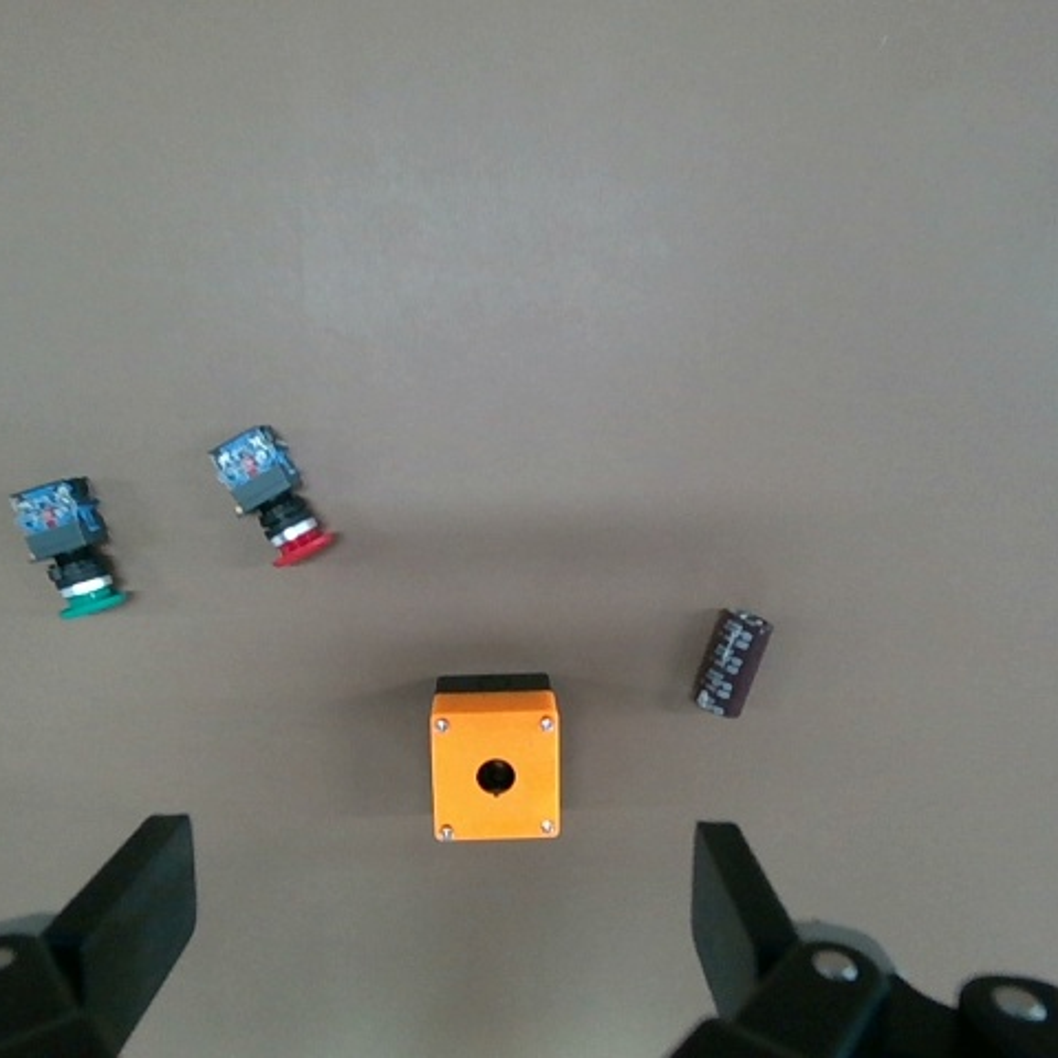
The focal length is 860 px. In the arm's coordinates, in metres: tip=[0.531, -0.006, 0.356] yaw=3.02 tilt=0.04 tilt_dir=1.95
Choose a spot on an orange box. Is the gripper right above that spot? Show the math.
Orange box: pixel (494, 726)
Going straight down, the gripper lands at: (472, 539)
Gap right in the image: about 0.012 m
Gap up in the image: about -0.096 m
Image right, in the arm's axes = (cos(yaw), sin(yaw)) = (cos(3.02), sin(3.02)) = (-0.993, 0.121)
Image up, in the arm's axes = (-sin(yaw), cos(yaw)) = (-0.121, -0.993)
Move = gap right * image right + gap up * image up = 0.012 * (-0.993, 0.121) + (-0.096) * (-0.121, -0.993) = (0.000, 0.097) m
New position = tip + move = (0.531, -0.006) + (0.000, 0.097) = (0.531, 0.091) m
Length of the move = sqrt(0.000^2 + 0.097^2) = 0.097 m
Lined up (within 0.02 m)? 0.097 >= 0.02, so no
